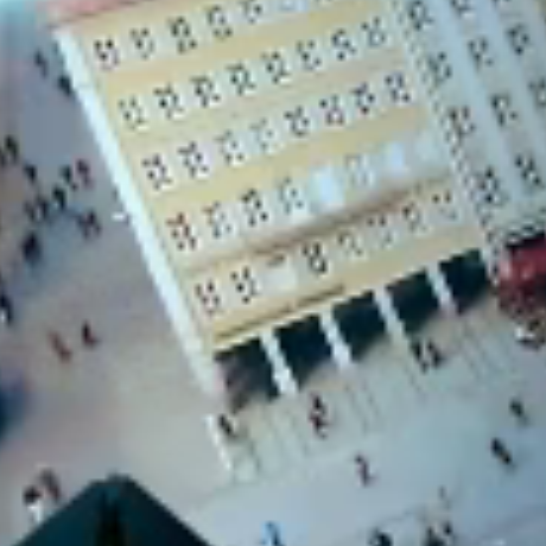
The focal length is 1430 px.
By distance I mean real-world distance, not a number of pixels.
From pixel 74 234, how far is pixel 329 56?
117 millimetres

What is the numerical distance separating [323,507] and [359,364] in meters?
0.051

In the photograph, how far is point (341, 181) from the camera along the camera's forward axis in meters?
0.509

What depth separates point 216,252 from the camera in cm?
48.6

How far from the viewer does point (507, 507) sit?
0.517 m

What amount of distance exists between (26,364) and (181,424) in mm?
56

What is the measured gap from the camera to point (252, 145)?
1.631 feet

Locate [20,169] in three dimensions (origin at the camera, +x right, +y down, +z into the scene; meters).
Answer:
(-0.082, -0.034, 0.462)

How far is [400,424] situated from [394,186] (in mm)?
84

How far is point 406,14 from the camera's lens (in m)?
0.531

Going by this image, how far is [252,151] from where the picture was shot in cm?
49.7

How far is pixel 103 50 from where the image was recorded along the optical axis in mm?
480

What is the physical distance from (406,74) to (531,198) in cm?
6.5

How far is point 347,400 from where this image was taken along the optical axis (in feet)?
1.632

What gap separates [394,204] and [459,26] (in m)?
0.074

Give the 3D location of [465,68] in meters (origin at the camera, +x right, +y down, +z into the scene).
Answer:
(0.069, -0.075, 0.538)

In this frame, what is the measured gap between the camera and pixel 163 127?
1.590 ft

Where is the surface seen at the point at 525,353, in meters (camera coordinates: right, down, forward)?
(0.090, 0.029, 0.529)
